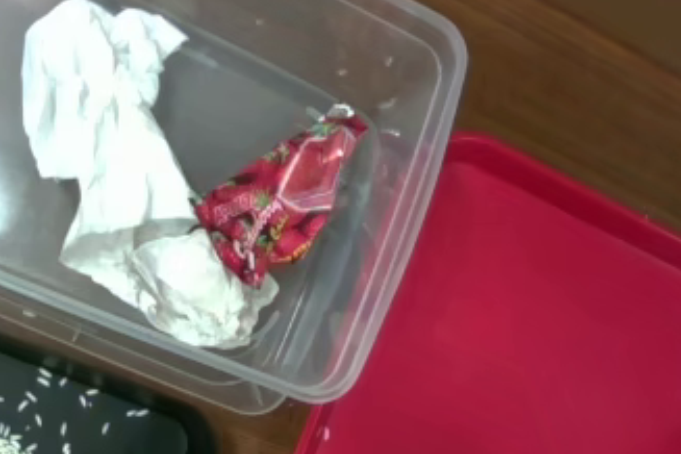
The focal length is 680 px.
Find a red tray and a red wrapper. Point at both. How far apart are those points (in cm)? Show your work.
Red tray: at (569, 398), depth ≈ 41.5 cm
Red wrapper: at (263, 213), depth ≈ 35.4 cm
Gap in the image plane ≈ 21.6 cm
Depth gap = 41.5 − 35.4 = 6.1 cm
Total distance = √(gap in the image plane² + depth gap²) = √(21.6² + 6.1²) = 22.4 cm
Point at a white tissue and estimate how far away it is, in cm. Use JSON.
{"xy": [96, 53], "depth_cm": 33.4}
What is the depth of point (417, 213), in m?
0.29
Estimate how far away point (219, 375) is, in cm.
36.9
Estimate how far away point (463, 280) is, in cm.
40.7
